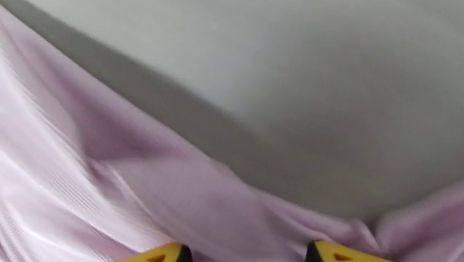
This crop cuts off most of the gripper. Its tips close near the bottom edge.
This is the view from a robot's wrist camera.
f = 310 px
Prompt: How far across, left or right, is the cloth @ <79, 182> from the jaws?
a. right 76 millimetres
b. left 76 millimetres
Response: b

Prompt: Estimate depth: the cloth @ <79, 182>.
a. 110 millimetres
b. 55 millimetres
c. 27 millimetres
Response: a

